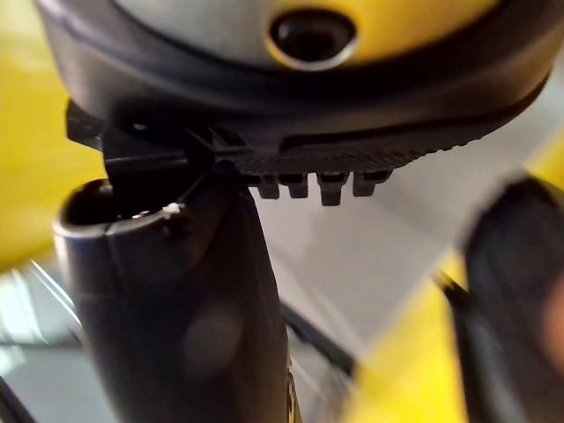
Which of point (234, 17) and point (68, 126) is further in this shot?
point (68, 126)

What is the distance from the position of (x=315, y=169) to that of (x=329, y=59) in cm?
3.7

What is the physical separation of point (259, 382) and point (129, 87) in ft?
0.24

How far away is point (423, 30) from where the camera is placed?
4.2cm

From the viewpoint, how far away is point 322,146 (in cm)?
6.3

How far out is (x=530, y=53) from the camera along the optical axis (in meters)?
0.05

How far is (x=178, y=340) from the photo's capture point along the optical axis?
2.07 inches

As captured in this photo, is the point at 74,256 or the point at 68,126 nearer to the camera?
the point at 74,256

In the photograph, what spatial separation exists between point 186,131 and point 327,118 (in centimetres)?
3.0

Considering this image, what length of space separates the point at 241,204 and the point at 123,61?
0.04m

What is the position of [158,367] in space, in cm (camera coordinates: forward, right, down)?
(5.2, -2.5, 3.0)

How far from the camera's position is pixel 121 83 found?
0.05 metres

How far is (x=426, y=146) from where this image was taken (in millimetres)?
64

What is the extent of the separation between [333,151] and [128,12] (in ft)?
0.15

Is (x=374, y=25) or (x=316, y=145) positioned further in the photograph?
(x=316, y=145)

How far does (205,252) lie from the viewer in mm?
53

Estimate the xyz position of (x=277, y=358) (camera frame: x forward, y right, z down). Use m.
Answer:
(0.078, -0.003, 0.041)

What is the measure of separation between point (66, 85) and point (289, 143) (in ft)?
0.15

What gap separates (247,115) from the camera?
0.171 feet

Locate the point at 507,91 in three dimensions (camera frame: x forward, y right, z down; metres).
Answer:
(0.050, 0.041, -0.024)

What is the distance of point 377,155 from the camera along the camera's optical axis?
0.226ft
